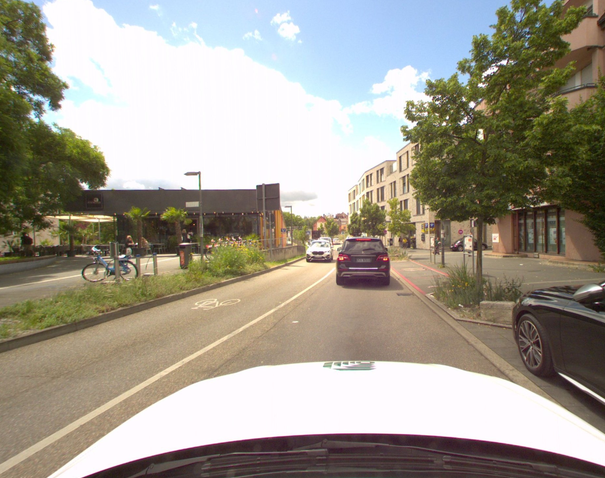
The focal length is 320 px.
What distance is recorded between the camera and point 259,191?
22.6 m

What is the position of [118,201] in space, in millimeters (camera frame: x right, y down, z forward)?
(-12030, -2443, 23086)

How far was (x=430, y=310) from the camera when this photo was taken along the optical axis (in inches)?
269

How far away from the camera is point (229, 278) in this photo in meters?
12.3

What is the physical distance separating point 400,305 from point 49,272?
15.5 meters

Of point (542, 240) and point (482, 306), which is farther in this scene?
point (542, 240)

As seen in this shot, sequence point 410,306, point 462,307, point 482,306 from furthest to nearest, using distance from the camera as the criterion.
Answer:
point 410,306 → point 462,307 → point 482,306

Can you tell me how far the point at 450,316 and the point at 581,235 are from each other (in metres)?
12.3

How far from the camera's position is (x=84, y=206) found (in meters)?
22.9

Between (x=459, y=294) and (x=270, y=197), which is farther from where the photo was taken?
(x=270, y=197)

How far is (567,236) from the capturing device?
13861 mm

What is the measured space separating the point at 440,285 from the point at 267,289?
17.9 feet

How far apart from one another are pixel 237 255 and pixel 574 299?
12.1 metres

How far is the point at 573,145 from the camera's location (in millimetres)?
4910

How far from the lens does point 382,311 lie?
6.83 metres

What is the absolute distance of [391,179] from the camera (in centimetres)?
5047

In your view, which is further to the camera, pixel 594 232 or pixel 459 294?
pixel 594 232

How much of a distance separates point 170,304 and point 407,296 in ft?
20.6

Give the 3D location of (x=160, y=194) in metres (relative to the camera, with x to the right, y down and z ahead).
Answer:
(-9.44, -2.99, 23.19)

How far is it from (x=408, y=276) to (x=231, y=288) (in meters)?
6.93

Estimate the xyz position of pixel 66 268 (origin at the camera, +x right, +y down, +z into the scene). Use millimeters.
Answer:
(-10950, 1407, 16631)

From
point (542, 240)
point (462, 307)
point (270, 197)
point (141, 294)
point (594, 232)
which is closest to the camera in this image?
point (462, 307)

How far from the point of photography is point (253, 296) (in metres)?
9.33
